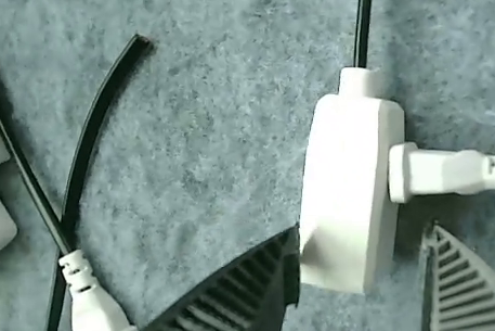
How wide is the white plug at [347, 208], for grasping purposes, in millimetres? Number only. 20
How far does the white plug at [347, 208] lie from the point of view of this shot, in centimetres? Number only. 12.0
